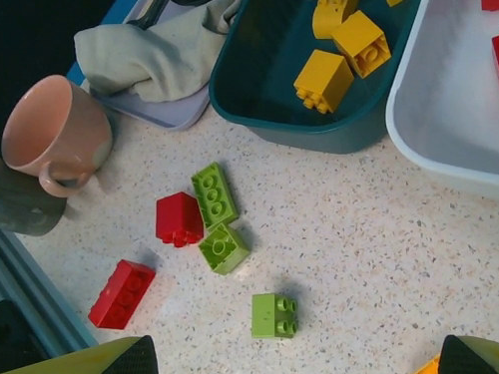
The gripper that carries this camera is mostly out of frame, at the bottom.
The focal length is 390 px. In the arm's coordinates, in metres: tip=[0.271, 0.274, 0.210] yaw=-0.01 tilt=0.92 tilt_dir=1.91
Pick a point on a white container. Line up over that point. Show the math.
White container: at (446, 122)
Spot straight below the gripper: (419, 365)
Error right in the picture ≈ 0.044 m
Error up in the picture ≈ 0.176 m
Picture right, in the arm's axes = (cos(yaw), sin(yaw)) = (cos(-0.01), sin(-0.01)) = (1.000, -0.010)
Picture up, in the arm's axes = (-sin(yaw), cos(yaw)) = (0.010, 1.000)
Move = error right × picture right + error up × picture up = 0.044 × (1.000, -0.010) + 0.176 × (0.010, 1.000) = (0.046, 0.176) m
Target = tip + move = (0.271, 0.274) + (0.046, 0.176) = (0.317, 0.450) m
Distance to move = √(0.046² + 0.176²) = 0.182 m
Already lined up (within 0.02 m)? 0.182 ≥ 0.02, so no
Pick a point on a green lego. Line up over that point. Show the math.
Green lego: at (218, 209)
Spot straight below the gripper: (419, 365)
Error right in the picture ≈ -0.164 m
Error up in the picture ≈ 0.138 m
Picture right, in the arm's axes = (cos(yaw), sin(yaw)) = (cos(-0.01), sin(-0.01)) = (1.000, -0.010)
Picture up, in the arm's axes = (-sin(yaw), cos(yaw)) = (0.010, 1.000)
Move = error right × picture right + error up × picture up = -0.164 × (1.000, -0.010) + 0.138 × (0.010, 1.000) = (-0.163, 0.140) m
Target = tip + move = (0.271, 0.274) + (-0.163, 0.140) = (0.108, 0.414) m
Distance to move = √((-0.163)² + 0.140²) = 0.215 m
Already lined up (within 0.02 m)? 0.215 ≥ 0.02, so no
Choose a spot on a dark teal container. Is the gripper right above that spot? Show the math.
Dark teal container: at (271, 42)
Spot straight below the gripper: (419, 365)
Error right in the picture ≈ -0.104 m
Error up in the picture ≈ 0.309 m
Picture right, in the arm's axes = (cos(yaw), sin(yaw)) = (cos(-0.01), sin(-0.01)) = (1.000, -0.010)
Picture up, in the arm's axes = (-sin(yaw), cos(yaw)) = (0.010, 1.000)
Move = error right × picture right + error up × picture up = -0.104 × (1.000, -0.010) + 0.309 × (0.010, 1.000) = (-0.101, 0.310) m
Target = tip + move = (0.271, 0.274) + (-0.101, 0.310) = (0.170, 0.584) m
Distance to move = √((-0.101)² + 0.310²) = 0.326 m
Lined up (within 0.02 m)? 0.326 ≥ 0.02, so no
